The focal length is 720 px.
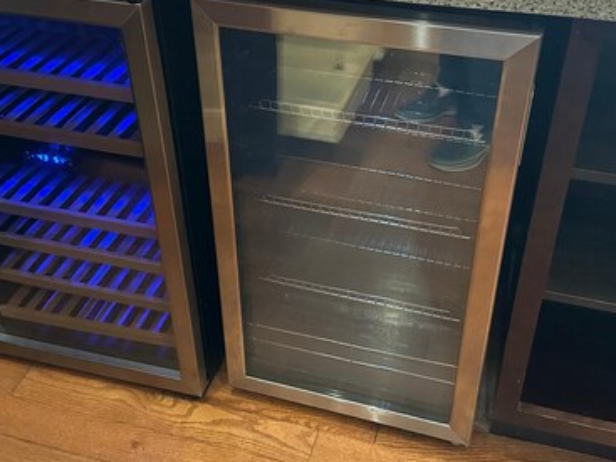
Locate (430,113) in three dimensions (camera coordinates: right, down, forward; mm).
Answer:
(204, -196, 1180)

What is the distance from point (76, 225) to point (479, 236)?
81 centimetres

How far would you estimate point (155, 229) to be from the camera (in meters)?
1.39

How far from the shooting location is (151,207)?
4.76 feet

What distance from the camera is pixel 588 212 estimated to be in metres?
1.38

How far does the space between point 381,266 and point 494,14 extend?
61 centimetres

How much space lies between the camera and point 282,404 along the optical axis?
166cm

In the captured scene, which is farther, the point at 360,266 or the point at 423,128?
the point at 360,266

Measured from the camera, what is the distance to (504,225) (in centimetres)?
116

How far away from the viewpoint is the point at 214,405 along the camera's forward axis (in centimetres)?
166

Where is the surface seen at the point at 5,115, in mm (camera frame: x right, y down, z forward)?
(-570, -220, 1360)

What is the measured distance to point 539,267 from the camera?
1221mm

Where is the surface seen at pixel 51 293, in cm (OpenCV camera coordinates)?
(-60, 14, 172)

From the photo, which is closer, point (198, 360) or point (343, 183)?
point (343, 183)

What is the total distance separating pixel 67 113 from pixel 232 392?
73 centimetres

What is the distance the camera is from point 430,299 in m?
1.45

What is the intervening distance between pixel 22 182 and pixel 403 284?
0.83m

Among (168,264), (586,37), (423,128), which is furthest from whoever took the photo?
(168,264)

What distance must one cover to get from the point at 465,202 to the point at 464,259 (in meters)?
0.14

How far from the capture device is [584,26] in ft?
3.10

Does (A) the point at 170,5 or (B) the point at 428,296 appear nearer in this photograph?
(A) the point at 170,5

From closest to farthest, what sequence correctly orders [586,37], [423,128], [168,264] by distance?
[586,37]
[423,128]
[168,264]

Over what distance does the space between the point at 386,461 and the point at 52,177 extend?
3.05 ft
